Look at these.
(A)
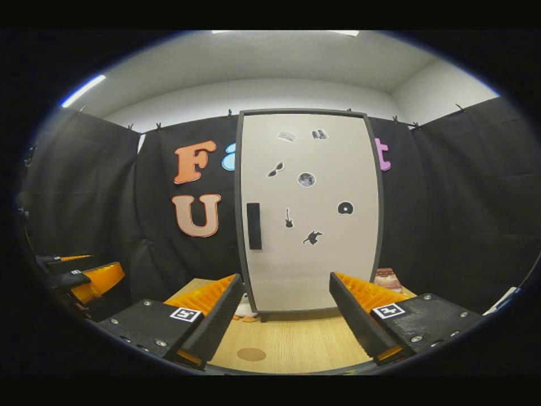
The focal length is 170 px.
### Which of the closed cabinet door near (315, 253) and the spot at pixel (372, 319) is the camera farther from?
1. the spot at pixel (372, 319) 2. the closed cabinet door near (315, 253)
2

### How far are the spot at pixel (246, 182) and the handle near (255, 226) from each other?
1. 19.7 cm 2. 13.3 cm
2

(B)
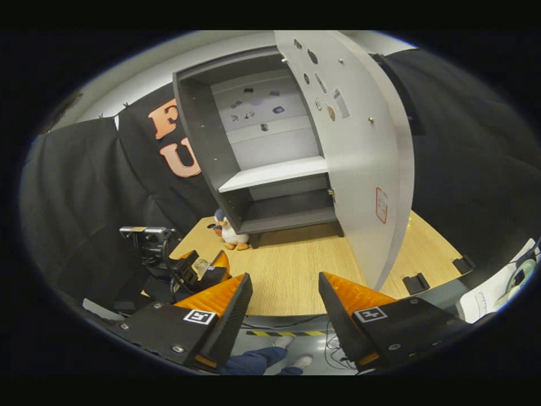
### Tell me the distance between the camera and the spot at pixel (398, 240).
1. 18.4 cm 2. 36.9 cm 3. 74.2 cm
1

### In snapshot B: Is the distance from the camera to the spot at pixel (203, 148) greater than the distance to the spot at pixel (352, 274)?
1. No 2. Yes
2

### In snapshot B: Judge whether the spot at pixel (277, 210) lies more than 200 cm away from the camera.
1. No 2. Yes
1

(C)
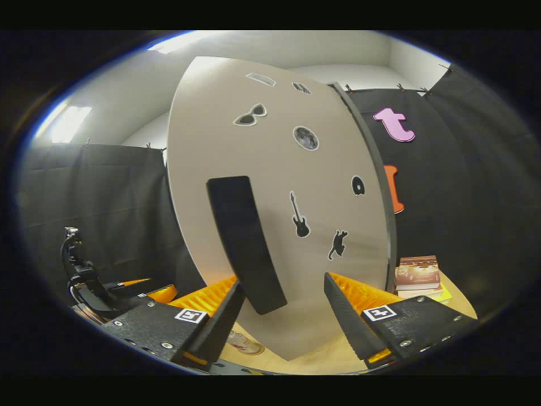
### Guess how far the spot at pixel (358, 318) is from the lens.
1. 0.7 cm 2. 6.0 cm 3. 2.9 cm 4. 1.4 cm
2

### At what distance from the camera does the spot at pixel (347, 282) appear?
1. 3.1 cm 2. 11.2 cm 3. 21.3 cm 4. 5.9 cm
2

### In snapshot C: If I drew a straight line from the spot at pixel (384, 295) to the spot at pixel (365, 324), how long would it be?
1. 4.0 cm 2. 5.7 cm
1

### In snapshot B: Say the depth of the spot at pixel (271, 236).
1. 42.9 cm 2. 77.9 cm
2

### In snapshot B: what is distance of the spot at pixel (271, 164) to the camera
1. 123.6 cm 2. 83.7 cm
2

